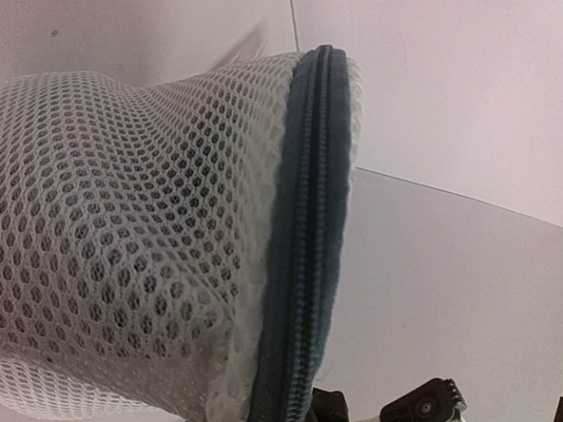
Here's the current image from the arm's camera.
<question>Taking point <134, 74> as the closer one, how much farther is point <511, 322>? No need to be exact.</question>
<answer>21 inches</answer>
<question>What's the distance from my viewpoint to point <350, 34>? No need to be exact.</question>
<answer>22 inches</answer>
<question>Relative to the camera, is point <130, 55> nearer than point <57, 42>? Yes or no?</question>
<answer>no</answer>
<question>From the camera, how far is point <495, 305>? No need to be exact.</question>
<answer>30 inches</answer>
<question>Compute the depth of point <407, 365> in camera coordinates. No need to be exact.</question>
<answer>29 inches</answer>
<question>Please determine how far apart point <407, 365> and point <57, 42> are. No need to be exact.</question>
<answer>36 inches</answer>
